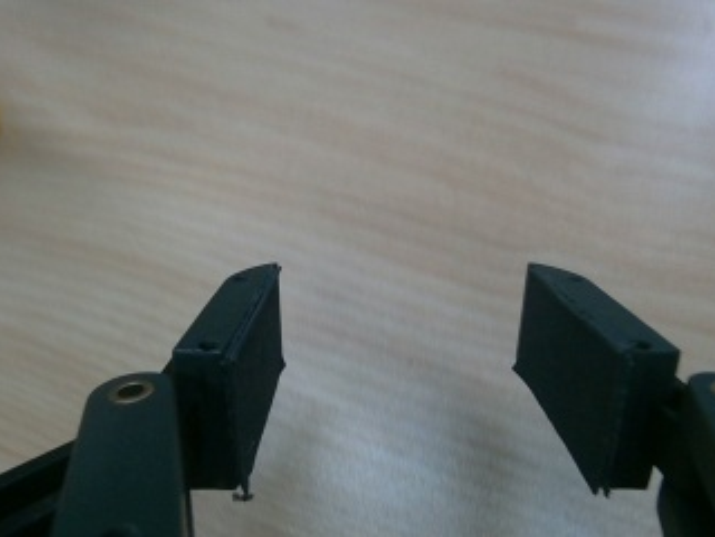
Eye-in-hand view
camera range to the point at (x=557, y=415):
8.7 cm
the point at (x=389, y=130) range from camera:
19.1 cm
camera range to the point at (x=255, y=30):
23.5 cm
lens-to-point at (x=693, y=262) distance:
15.4 cm
